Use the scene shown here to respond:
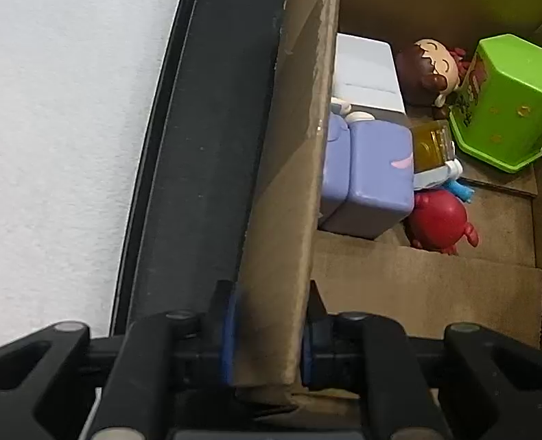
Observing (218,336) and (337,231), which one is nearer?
(218,336)

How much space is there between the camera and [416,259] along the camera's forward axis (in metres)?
0.22

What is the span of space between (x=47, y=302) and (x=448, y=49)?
0.23m

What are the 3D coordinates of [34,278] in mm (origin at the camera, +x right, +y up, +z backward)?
(-95, -25, -191)

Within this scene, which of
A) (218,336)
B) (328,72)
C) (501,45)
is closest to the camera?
(218,336)

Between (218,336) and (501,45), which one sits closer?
(218,336)

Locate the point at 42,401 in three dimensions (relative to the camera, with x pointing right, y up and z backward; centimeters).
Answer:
(-3.4, -2.8, -6.9)

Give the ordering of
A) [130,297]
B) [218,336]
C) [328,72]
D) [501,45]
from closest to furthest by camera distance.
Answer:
[218,336] → [328,72] → [130,297] → [501,45]

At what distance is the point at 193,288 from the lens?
20.5 cm

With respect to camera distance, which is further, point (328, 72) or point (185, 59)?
point (185, 59)

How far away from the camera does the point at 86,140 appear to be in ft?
0.71

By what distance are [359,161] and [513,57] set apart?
0.336ft

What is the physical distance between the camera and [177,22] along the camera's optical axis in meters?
0.21

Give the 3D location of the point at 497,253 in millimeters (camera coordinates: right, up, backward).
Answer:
(112, -18, -235)

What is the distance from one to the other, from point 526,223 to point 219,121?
0.546 feet

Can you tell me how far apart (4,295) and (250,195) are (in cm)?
11.4

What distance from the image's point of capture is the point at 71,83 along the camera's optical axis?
225mm

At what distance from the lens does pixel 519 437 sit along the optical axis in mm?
59

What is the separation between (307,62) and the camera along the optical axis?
6.01 inches

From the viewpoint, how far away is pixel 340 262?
211mm

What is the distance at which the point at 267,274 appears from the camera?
0.14m

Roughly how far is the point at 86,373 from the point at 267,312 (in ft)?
0.17
